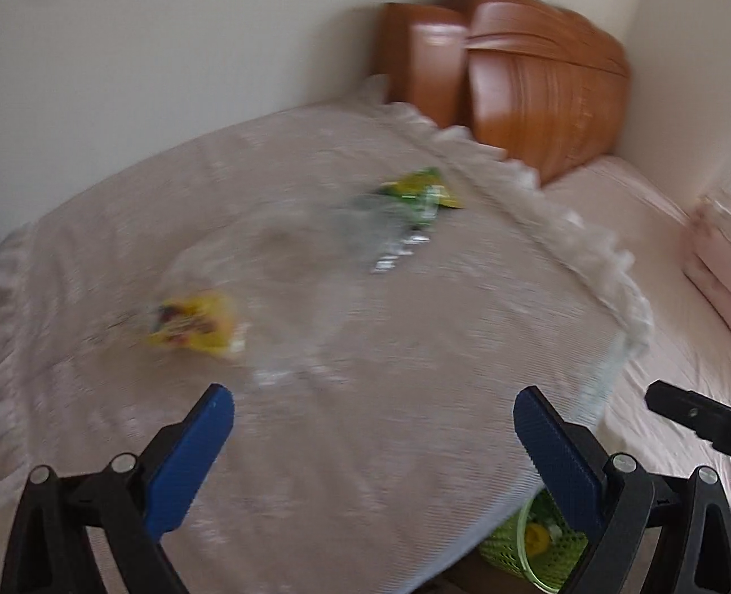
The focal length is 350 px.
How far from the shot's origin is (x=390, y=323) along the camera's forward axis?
286 millimetres

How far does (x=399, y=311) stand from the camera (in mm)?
294

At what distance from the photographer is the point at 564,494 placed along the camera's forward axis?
71 millimetres

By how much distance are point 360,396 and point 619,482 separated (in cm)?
20.2

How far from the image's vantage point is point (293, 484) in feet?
0.67

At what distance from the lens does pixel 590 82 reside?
810 mm

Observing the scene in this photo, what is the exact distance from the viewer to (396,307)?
296 mm

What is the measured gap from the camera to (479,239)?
0.36 m

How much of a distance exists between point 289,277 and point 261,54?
1.267 ft

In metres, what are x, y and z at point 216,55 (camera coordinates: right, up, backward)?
(-0.220, 0.351, -0.383)

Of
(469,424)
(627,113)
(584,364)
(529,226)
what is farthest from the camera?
(627,113)

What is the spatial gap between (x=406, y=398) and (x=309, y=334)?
0.297 feet

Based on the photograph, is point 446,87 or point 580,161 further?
point 580,161

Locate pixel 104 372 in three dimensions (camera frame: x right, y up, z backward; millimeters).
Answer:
(-222, -64, -229)

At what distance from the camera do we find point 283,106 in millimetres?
514

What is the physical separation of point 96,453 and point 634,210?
1.58 metres

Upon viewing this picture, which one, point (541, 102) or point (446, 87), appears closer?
point (446, 87)

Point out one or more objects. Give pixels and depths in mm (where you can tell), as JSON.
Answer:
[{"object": "green wrapper", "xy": [419, 193], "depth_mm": 349}, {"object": "yellow wrapper", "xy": [194, 326], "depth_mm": 228}, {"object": "lace-covered table", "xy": [380, 438]}, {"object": "crushed clear bottle", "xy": [385, 247]}, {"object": "white wall", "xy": [182, 61], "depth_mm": 358}]
